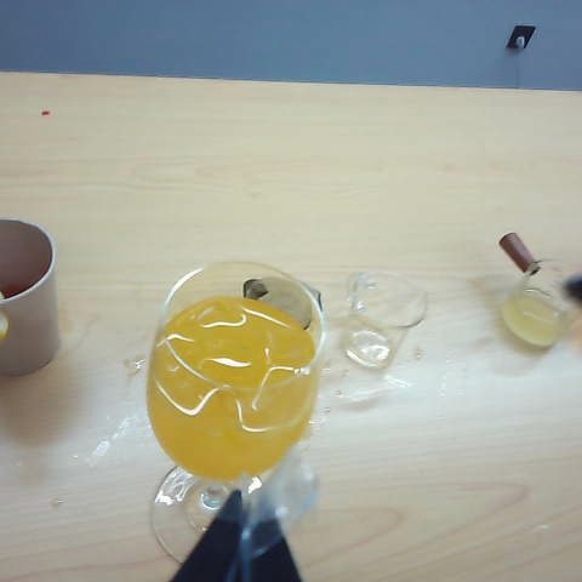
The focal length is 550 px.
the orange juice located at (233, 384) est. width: 70 mm.
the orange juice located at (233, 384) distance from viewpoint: 223 mm.
